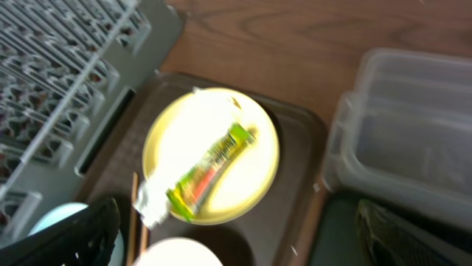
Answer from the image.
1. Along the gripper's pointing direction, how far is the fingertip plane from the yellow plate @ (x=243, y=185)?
181 millimeters more.
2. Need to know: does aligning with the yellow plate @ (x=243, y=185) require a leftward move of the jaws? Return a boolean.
false
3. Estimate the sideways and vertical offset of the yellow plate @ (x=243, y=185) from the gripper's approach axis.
Shift 12 millimeters to the right and 119 millimeters down.
